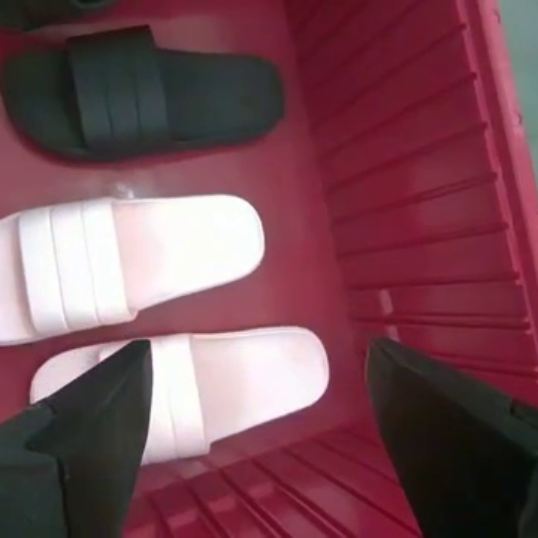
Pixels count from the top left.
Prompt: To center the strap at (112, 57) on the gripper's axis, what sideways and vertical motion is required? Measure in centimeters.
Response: To center the strap at (112, 57) on the tool axis, the gripper moves 9.4 centimeters to the left and 7.9 centimeters up.

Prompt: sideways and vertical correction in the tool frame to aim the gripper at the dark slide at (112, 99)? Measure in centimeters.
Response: Aligning the claw with the dark slide at (112, 99) in the gripper's own frame takes 9.3 centimeters to the left and 4.8 centimeters up.

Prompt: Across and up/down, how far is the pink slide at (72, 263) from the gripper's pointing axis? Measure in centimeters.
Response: Shift 11.6 centimeters to the left and 6.3 centimeters down.

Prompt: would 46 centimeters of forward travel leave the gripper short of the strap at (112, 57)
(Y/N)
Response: N

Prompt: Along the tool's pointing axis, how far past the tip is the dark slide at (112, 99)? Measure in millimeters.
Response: 308 millimeters or so.

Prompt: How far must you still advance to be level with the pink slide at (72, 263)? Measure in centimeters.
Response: 23.7 centimeters in the pointing direction.

